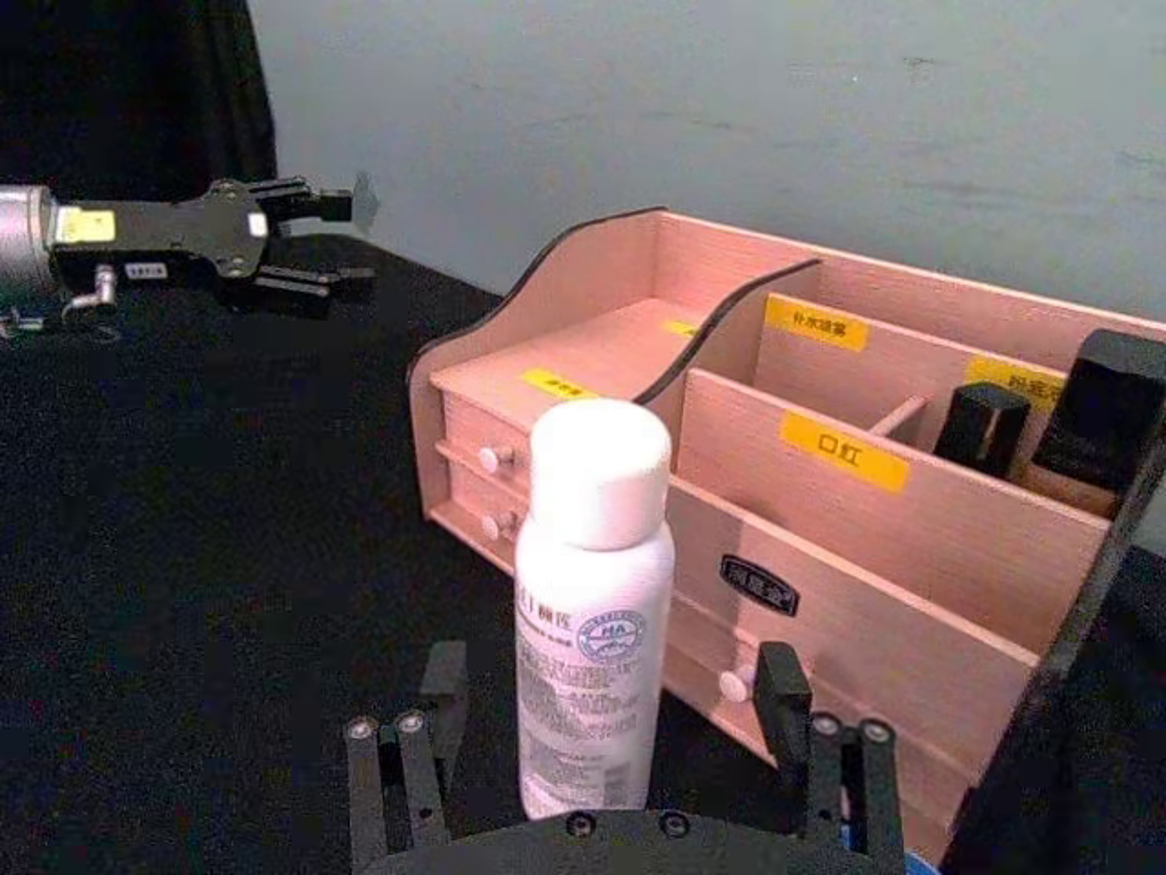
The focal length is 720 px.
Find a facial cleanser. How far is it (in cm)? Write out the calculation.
Pixel: (593, 611)
Opposite edges: (514, 608), (669, 608)
Apparent size = 669 - 514 = 155 px
Real size ~ 4.2 cm
Depth = focal length * real size / apparent size = 720 * 4.2 / 155 = 19.5 cm
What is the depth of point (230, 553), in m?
0.35
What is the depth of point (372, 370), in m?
0.55
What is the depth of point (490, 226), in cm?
68.7
